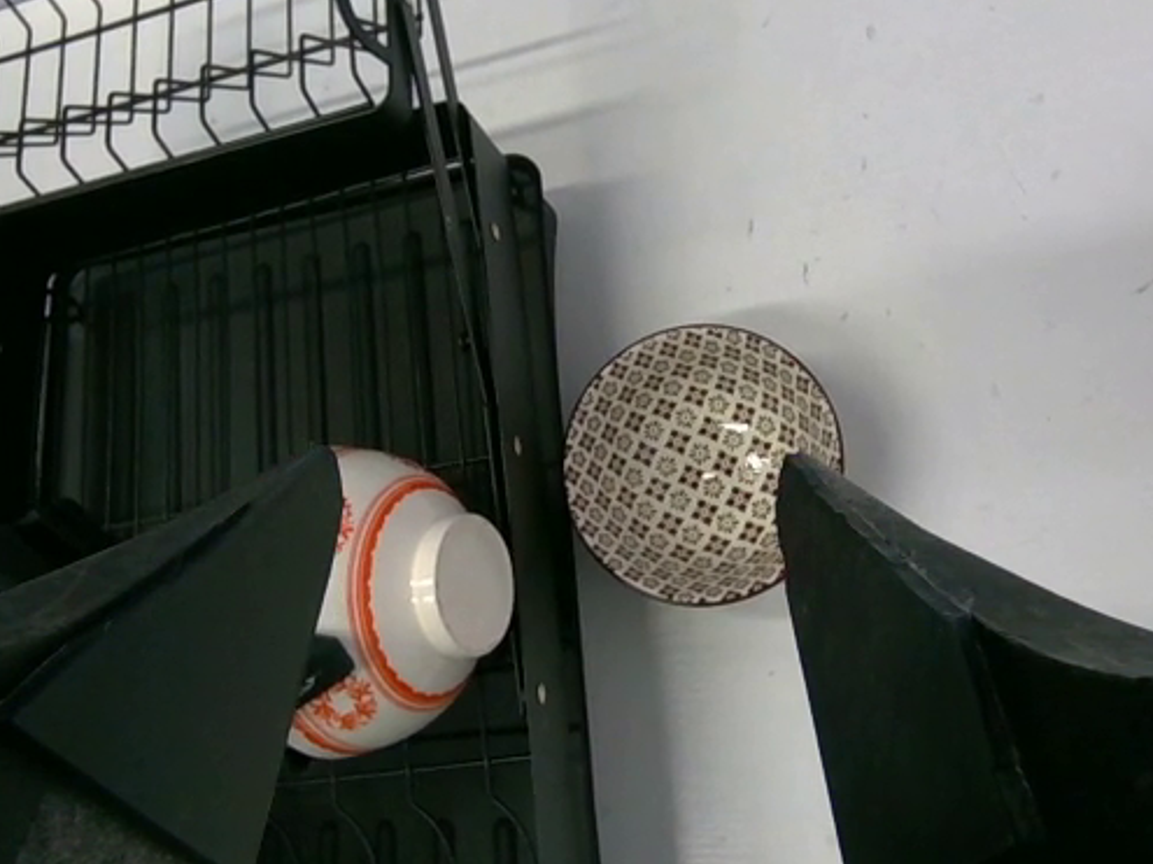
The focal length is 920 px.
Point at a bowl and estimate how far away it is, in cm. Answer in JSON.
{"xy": [683, 434], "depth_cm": 43.0}
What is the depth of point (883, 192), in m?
0.45
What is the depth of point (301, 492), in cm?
13.1
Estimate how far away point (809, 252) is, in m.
0.45
